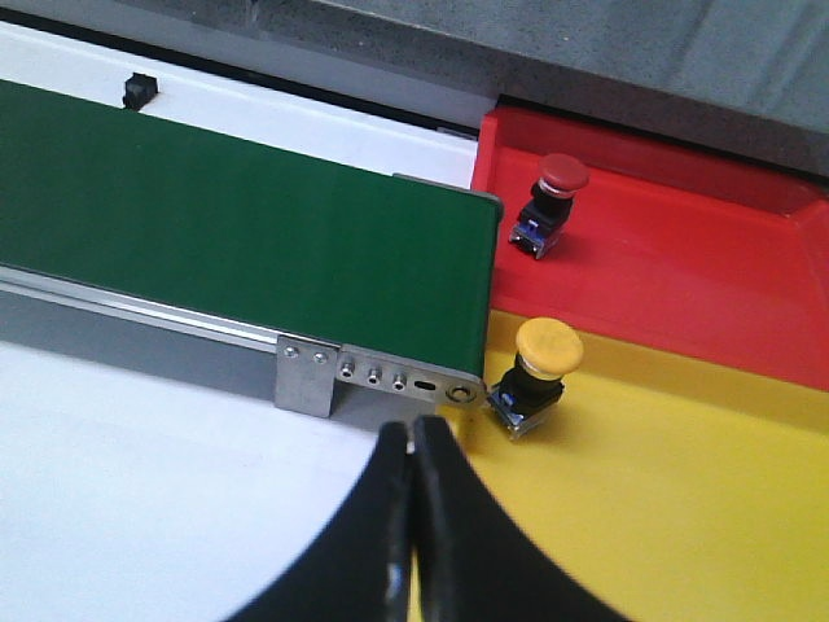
(1) Going by the image alone, is the red button near 565,174 on the right or the left of the red tray near 692,253?
Options: right | left
Solution: left
(2) In this wrist-camera shot, is the yellow button near 551,349 to the right or the left of the red tray near 692,253?
Options: left | right
Solution: left
(3) So to get the red tray near 692,253 to the yellow button near 551,349, are we moving it closer to the camera or farther from the camera?
Options: farther | closer
Solution: closer
(4) In this photo, which way must the yellow button near 551,349 travel vertically to reach the red button near 565,174: up or down?
Options: down | up
Solution: up
(5) Is the red button near 565,174 over 8 cm wide?
Options: Yes | No
Solution: No
(6) Which horizontal direction must the yellow tray near 671,482 itself travel to be centred in the picture?
Options: right | left
Solution: left
